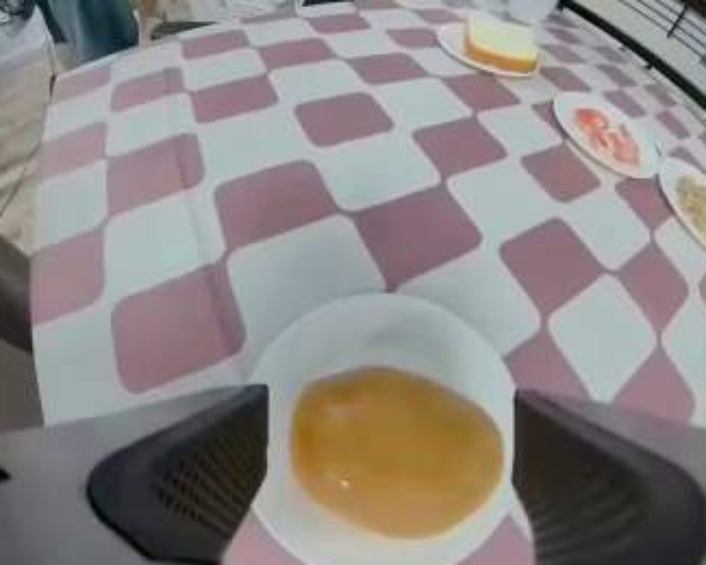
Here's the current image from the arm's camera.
camera depth of pixel <363, 442>: 118 mm
d(pixel <585, 372>, pixel <172, 129>): 398 mm
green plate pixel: No green plate in view
the small white plate at <374, 333> depth from viewpoint: 197 mm
